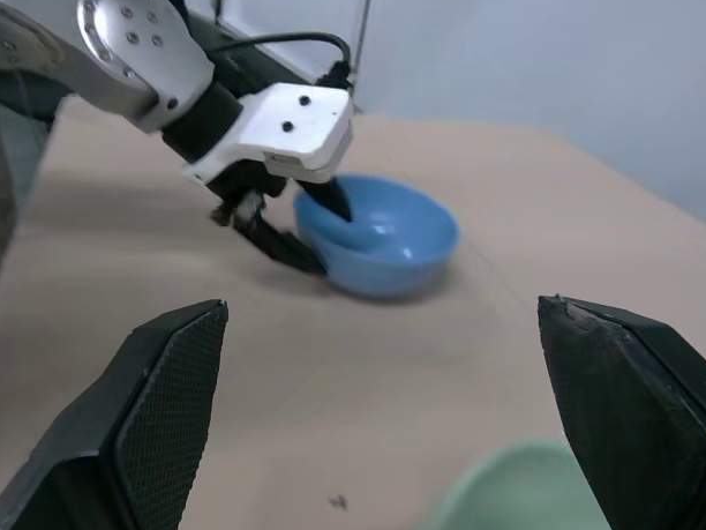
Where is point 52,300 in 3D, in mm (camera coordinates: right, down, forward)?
(-201, 24, 297)

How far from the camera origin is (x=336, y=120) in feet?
0.787

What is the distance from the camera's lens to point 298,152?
0.235 m

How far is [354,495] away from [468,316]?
17.7cm

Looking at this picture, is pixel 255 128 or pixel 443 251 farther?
pixel 443 251

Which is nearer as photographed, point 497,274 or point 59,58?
point 59,58

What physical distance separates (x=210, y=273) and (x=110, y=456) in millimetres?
294

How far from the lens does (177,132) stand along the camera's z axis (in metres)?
0.258

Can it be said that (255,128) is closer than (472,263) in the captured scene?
Yes

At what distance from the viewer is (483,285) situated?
15.69 inches

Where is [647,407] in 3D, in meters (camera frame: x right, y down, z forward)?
(0.043, 0.021, 0.066)

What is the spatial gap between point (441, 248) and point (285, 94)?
0.175 m

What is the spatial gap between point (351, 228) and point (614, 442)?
323mm

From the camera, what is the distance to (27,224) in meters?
0.351

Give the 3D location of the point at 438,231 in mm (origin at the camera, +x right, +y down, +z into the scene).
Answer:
(71, -28, 377)

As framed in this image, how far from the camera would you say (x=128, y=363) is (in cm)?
6.8

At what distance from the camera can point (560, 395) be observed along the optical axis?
0.303ft

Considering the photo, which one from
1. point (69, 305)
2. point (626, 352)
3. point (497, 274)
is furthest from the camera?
point (497, 274)

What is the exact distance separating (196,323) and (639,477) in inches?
2.98

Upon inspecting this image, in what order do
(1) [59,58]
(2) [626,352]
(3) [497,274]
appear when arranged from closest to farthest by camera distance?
1. (2) [626,352]
2. (1) [59,58]
3. (3) [497,274]

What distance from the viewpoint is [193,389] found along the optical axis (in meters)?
0.080

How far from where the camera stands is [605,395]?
76 mm
